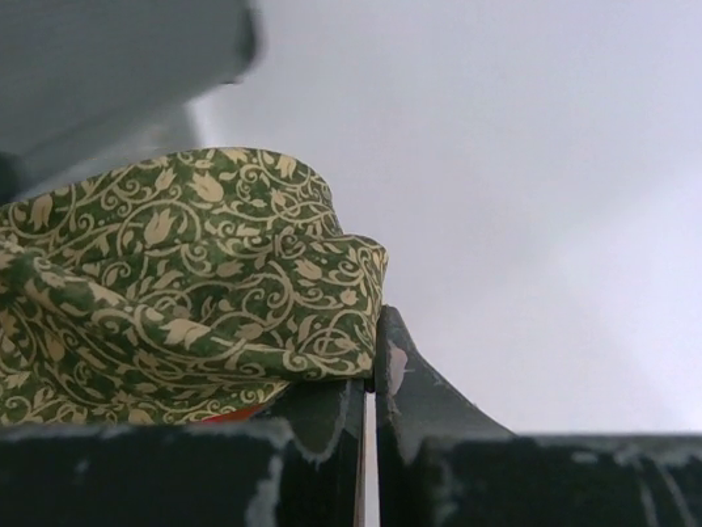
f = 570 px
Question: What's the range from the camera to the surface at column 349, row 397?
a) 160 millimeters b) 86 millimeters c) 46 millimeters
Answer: b

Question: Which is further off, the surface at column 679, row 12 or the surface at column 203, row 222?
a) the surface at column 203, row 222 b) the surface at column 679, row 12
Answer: b

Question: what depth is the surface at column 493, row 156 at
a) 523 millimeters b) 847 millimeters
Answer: a

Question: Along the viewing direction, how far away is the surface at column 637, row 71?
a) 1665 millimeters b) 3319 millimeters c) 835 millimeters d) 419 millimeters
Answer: d

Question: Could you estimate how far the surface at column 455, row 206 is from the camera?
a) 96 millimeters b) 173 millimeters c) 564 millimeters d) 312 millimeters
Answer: c

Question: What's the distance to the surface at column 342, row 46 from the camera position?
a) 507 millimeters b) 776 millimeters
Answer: a

